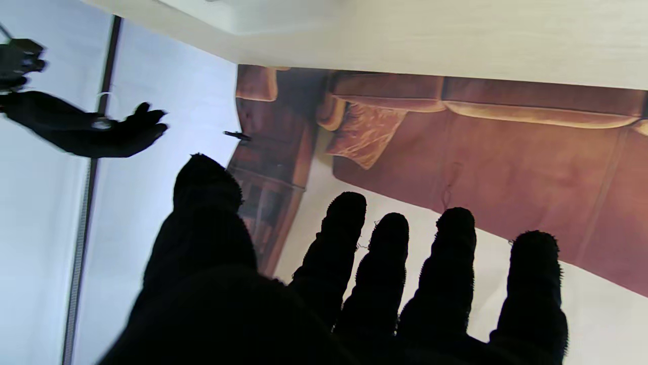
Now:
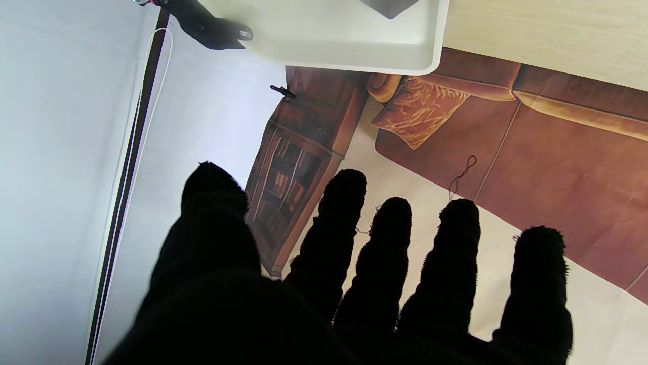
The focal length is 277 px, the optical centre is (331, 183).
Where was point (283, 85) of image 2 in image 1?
[237, 129]
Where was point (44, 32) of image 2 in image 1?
out of view
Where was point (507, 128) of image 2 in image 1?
[443, 135]
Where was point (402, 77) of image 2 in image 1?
[346, 104]
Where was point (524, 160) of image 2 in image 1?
[464, 161]
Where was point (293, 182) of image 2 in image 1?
[259, 223]
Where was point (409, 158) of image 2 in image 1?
[364, 178]
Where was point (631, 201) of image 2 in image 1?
[560, 180]
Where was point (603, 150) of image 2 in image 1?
[525, 139]
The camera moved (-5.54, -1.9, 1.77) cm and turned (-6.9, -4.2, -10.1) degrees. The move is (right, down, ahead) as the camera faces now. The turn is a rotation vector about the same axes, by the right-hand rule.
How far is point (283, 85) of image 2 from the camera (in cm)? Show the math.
Same point in image 1: (237, 129)
Lens distortion: small
Corrected for the turn = (237, 129) rotated by (6.9, 4.2, 10.1) degrees = (270, 81)
Disparity in x = 270 − 283 = -13 px
Pixels from centre = 270 − 331 = -61 px
Depth = (focal length × move right − pixels from centre × move ahead) / disparity = (277 × (-5.54) − (-61) × 1.77) / (-13) = (-1534.58 − (-107.97)) / (-13) = -1426.61 / (-13) = 109.7 cm
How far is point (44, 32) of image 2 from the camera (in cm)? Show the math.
Same point in image 1: out of view, so can't triangulate
Estimated depth ≈ 63.9 cm
